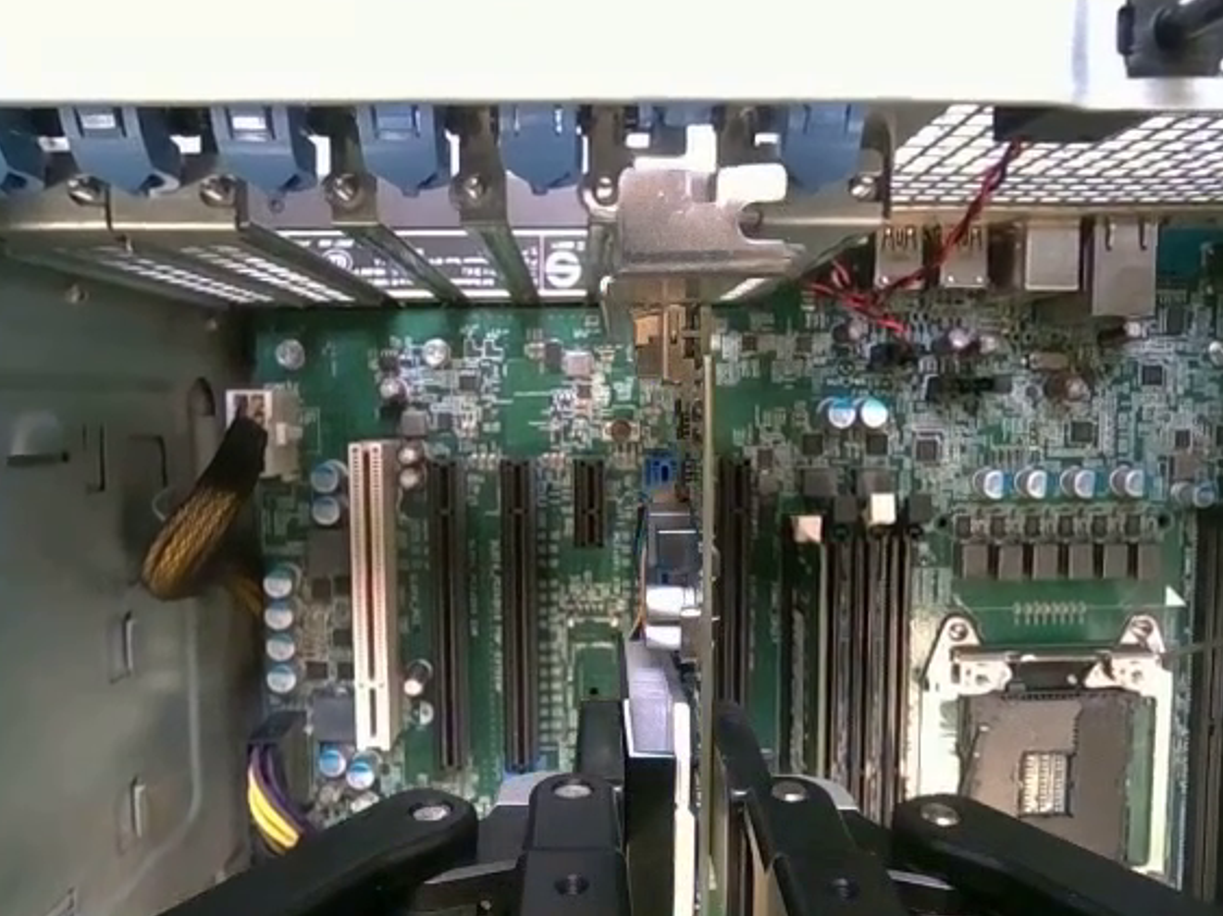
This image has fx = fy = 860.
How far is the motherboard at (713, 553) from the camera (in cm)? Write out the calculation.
Actual size: about 27.5 cm
Opposite edges: (266, 553), (1202, 553)
Size in pixels = 1202 - 266 = 936 px
Depth = focal length * actual size / size in pixels = 860 * 27.5 / 936 = 25.3 cm
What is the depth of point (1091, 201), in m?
0.20
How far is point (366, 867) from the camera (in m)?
0.09
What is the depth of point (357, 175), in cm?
13.2
